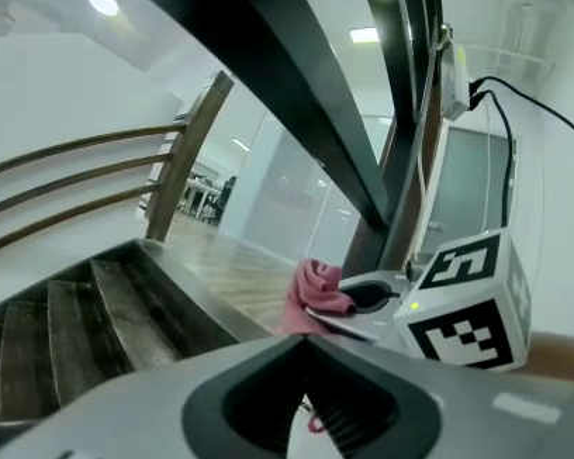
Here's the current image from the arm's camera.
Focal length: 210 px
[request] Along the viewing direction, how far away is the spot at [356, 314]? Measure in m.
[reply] 0.173 meters.
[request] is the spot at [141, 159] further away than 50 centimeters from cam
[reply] Yes.
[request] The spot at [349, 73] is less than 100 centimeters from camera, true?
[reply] No.
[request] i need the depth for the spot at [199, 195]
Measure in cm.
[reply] 463.7 centimeters.
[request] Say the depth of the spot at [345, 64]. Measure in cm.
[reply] 279.3 centimeters.
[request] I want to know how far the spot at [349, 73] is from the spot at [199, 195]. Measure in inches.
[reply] 149.7 inches.
